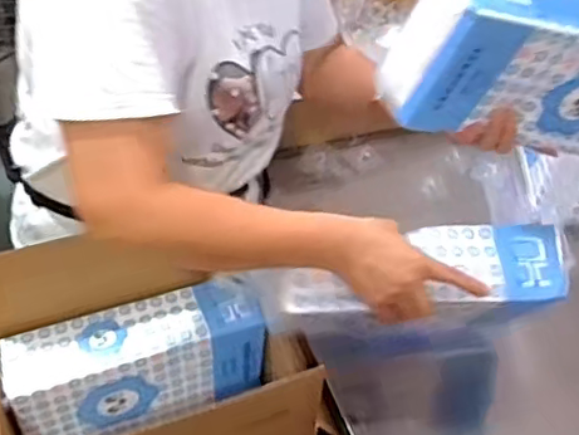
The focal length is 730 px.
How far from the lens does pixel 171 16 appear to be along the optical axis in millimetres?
704

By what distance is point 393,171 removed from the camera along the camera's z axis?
4.197 ft

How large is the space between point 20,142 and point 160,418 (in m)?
0.422

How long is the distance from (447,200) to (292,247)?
572 millimetres

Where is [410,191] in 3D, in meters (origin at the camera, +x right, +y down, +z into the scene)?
(0.211, -0.045, 1.277)

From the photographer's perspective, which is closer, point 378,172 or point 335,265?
point 335,265

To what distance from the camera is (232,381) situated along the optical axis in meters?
1.039

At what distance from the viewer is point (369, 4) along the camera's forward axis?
1.635m

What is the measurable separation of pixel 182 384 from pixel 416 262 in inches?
16.23

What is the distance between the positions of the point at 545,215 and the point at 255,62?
0.598 m

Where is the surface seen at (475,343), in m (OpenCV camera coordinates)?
(0.259, 0.176, 1.015)

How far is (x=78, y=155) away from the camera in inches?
27.68

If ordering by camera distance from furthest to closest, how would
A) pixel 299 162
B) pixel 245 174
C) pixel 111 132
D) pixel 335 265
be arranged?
pixel 299 162
pixel 245 174
pixel 335 265
pixel 111 132

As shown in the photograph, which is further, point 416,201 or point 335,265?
point 416,201

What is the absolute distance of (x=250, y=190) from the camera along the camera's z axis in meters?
1.048

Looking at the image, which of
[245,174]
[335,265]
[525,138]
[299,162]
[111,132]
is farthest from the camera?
[299,162]

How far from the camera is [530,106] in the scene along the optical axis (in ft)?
2.682

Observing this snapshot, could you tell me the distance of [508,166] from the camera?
1297mm

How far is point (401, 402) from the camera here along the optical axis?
3.209 feet

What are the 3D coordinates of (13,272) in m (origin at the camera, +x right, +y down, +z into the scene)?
(-0.345, 0.068, 0.914)

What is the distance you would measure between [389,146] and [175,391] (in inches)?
21.91

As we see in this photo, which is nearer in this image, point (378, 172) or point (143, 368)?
point (143, 368)

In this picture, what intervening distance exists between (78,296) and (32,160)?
0.606 feet
